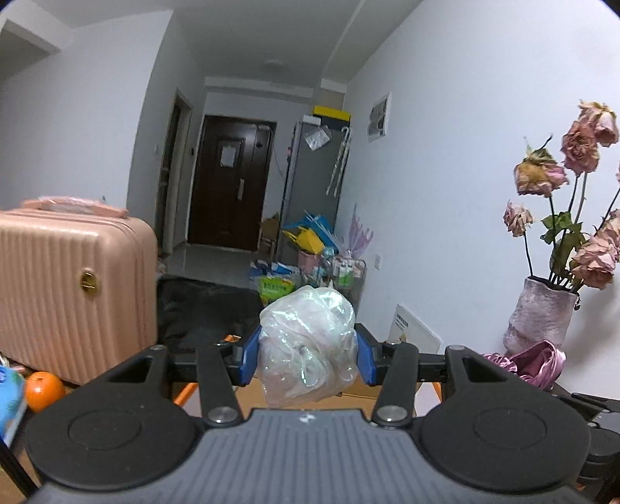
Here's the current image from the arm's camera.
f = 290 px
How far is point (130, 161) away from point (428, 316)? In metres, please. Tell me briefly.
Close to 2.5m.
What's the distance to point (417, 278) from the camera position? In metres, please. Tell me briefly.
Point (417, 278) sits about 1.3m away.
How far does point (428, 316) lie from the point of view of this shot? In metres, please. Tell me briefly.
The depth is 1.2m.
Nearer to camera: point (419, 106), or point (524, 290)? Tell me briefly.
Point (524, 290) is in front.
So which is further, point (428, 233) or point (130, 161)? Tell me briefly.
Probably point (130, 161).
